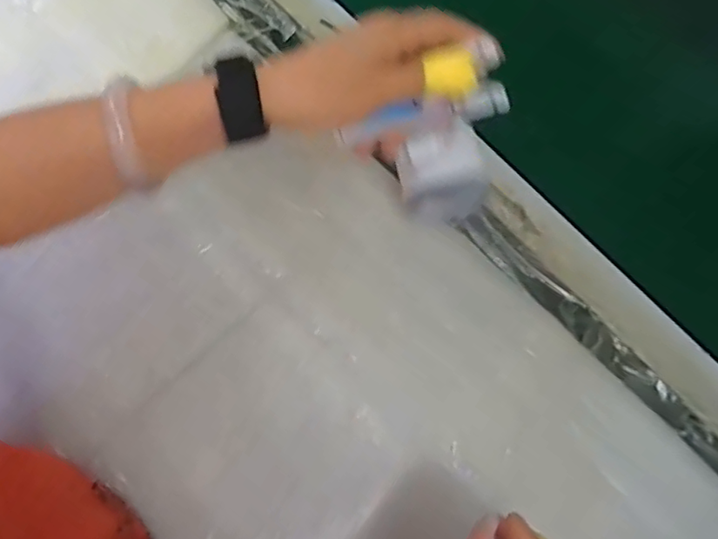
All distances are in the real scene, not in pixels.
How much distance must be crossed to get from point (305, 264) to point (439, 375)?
11.8 cm

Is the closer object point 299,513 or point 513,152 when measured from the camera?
point 299,513

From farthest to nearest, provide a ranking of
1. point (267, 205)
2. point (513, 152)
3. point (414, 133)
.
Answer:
point (513, 152)
point (267, 205)
point (414, 133)

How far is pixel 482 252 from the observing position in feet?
1.462

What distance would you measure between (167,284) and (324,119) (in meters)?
0.165

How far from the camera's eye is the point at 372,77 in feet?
1.063

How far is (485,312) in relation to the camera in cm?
42.8

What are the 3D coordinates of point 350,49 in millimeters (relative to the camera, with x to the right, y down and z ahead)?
(-5, -126, 320)

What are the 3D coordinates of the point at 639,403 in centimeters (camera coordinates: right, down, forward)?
(18.2, 8.6, 43.1)

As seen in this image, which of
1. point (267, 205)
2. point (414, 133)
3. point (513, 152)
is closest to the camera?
point (414, 133)

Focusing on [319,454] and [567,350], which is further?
[567,350]

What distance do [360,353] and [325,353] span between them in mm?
24

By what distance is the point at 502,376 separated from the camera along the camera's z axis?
42.1cm

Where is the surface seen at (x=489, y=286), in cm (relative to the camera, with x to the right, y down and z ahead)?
(9.0, 1.0, 43.6)

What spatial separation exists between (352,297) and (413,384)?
70 mm

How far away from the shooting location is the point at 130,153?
1.011 ft

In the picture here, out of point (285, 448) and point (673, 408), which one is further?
point (673, 408)

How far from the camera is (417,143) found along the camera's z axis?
0.374 m

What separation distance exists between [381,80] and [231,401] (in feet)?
0.772

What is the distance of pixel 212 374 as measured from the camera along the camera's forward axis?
40.1cm

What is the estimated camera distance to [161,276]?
0.396 m

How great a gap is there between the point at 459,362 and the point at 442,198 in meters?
0.113

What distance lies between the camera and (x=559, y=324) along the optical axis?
0.442 meters
